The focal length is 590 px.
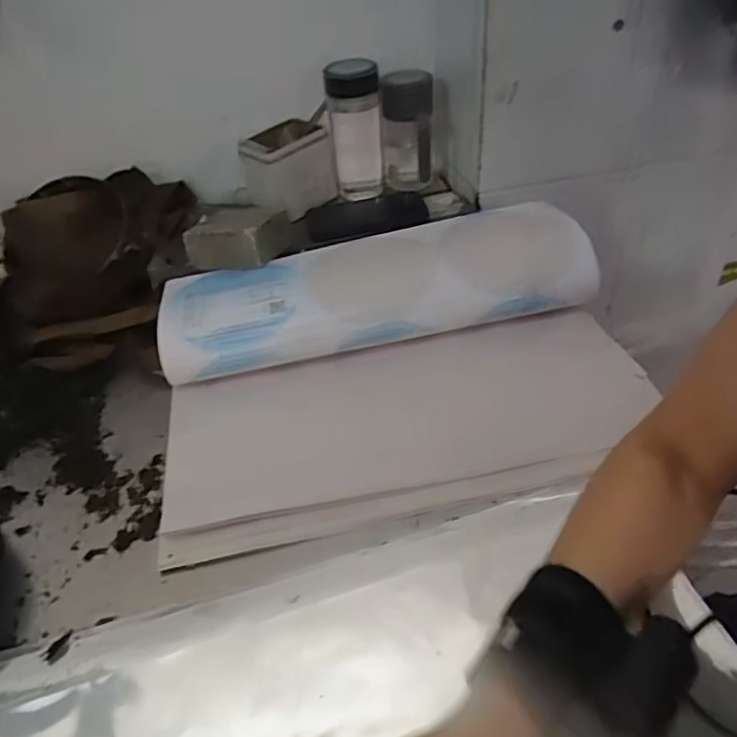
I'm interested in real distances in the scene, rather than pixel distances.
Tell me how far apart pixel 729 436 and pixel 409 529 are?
261mm

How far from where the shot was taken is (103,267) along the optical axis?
0.780 m

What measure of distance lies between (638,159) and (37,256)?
827 millimetres

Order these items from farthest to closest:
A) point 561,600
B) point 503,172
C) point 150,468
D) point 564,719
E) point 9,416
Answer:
point 503,172, point 9,416, point 150,468, point 561,600, point 564,719

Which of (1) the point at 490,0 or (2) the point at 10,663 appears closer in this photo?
(2) the point at 10,663

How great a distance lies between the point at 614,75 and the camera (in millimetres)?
765

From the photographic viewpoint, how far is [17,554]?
1.733 ft

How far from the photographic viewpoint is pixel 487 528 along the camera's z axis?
48.8 centimetres

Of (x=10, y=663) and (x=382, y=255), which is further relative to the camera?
(x=382, y=255)

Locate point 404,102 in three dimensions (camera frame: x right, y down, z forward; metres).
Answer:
(0.053, -0.388, 0.864)

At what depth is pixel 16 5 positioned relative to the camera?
717 mm

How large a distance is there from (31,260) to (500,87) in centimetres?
63.6

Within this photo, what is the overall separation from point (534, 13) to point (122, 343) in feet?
2.012

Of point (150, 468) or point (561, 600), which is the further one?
point (150, 468)

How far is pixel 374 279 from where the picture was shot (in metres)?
0.697

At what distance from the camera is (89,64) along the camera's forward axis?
846mm

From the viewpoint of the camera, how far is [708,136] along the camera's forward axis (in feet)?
2.788

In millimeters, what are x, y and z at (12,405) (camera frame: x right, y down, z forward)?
(-403, 42, 671)

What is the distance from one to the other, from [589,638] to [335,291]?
0.462 meters

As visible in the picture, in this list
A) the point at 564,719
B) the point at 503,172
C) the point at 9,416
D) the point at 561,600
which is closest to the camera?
the point at 564,719

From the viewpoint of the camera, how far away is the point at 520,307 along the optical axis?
681 mm

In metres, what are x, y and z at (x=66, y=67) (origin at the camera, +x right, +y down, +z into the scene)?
(-0.434, -0.433, 0.850)

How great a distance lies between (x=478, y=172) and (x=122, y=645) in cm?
69.7
